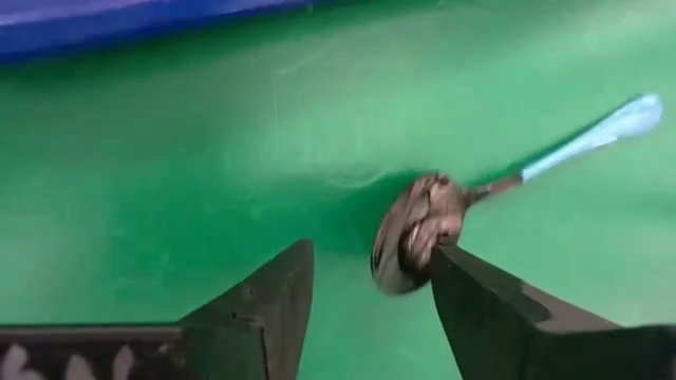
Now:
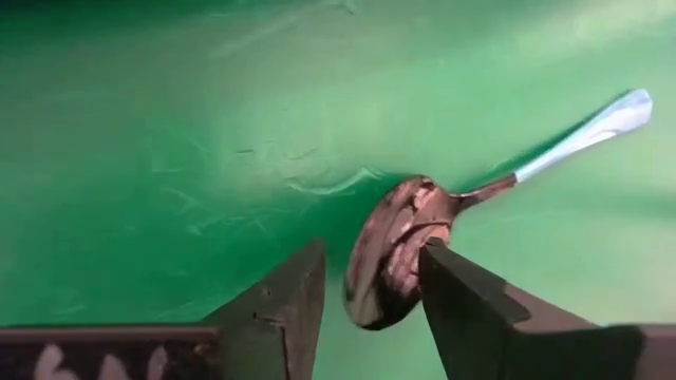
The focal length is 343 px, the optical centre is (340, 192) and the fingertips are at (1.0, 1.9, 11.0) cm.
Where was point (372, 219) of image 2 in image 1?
[394, 206]
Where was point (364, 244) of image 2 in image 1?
[387, 225]
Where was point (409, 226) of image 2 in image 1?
[425, 214]
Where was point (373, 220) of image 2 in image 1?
[394, 206]
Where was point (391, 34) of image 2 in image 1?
[413, 54]
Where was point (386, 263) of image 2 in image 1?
[406, 238]
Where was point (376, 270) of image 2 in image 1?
[397, 244]
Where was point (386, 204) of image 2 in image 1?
[405, 194]
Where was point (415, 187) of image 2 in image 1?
[430, 183]
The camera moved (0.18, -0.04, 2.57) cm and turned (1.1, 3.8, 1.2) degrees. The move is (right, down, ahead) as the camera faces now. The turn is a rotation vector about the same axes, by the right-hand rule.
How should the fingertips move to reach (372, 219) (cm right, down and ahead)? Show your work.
In image 1: (394, 206)
Lens distortion: small
Corrected for the turn = (394, 206) rotated by (-1.1, -3.8, -1.2) degrees = (371, 212)
Disparity in y = 212 - 219 = -7 px, too small to triangulate
Estimated depth: about 11.0 cm
Right of the camera = (x - centre x) * depth / focal length = (372 - 340) * 11.0 / 343 = 1.0 cm
Down from the camera = (y - centre y) * depth / focal length = (219 - 192) * 11.0 / 343 = 0.9 cm
From the fingertips = (right, down, depth) - fingertips = (1.0, 0.9, 11.0) - (1.0, 1.9, 11.0) = (0.0, -1.0, 0.0) cm
If I closed now, would that point be between the fingertips? yes
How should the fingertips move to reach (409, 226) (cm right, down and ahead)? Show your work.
In image 1: (425, 214)
Lens distortion: small
Corrected for the turn = (425, 214) rotated by (-1.1, -3.8, -1.2) degrees = (402, 219)
Disparity in x = 402 - 409 = -7 px, too small to triangulate
Estimated depth: about 11.0 cm
Right of the camera = (x - centre x) * depth / focal length = (409 - 340) * 11.0 / 343 = 2.2 cm
Down from the camera = (y - centre y) * depth / focal length = (226 - 192) * 11.0 / 343 = 1.1 cm
From the fingertips = (right, down, depth) - fingertips = (2.2, 1.1, 11.0) - (1.0, 1.9, 11.0) = (1.2, -0.8, 0.0) cm
If I closed now, would that point be between the fingertips? yes
